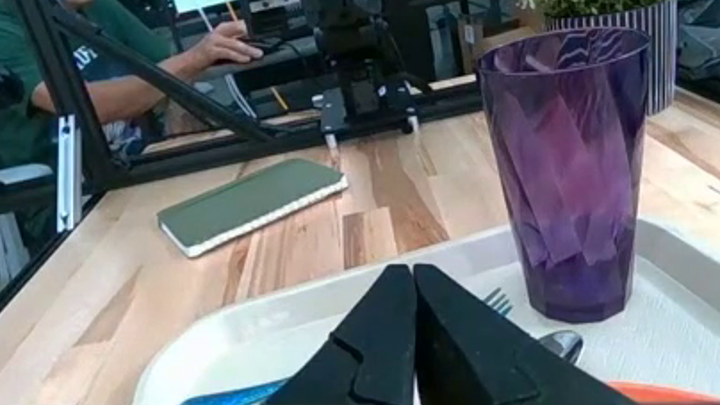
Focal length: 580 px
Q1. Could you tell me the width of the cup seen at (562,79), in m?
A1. Approximately 0.076 m.

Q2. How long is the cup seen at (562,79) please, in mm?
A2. Approximately 171 mm.

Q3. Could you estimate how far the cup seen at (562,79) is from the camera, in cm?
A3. Approximately 27.8 cm.

